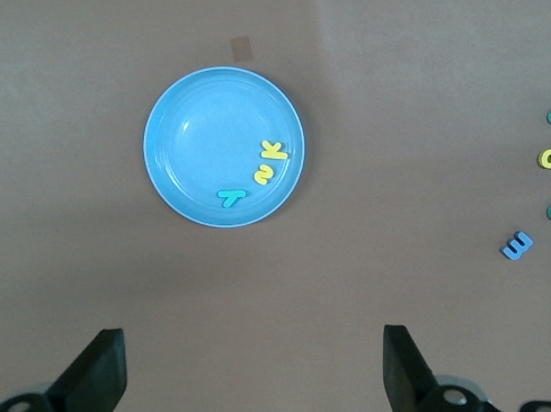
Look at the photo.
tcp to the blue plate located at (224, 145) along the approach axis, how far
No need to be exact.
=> The along-axis distance from the fingertips to the blue plate located at (224, 145) works out to 40 centimetres.
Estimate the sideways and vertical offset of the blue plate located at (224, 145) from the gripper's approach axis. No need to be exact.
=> Aligning the claw with the blue plate located at (224, 145) in the gripper's own frame takes 7 centimetres to the left and 6 centimetres up.
